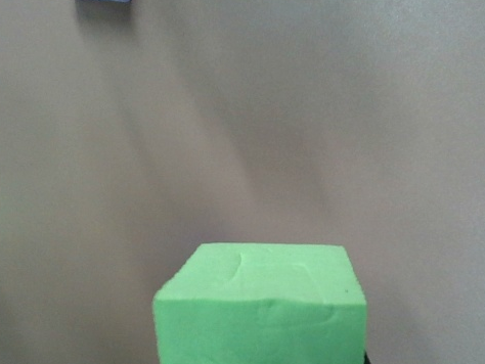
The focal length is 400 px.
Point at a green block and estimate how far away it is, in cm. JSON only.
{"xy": [260, 323], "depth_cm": 10.7}
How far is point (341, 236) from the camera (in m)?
0.29
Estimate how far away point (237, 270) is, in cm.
12.8
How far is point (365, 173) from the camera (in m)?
0.28
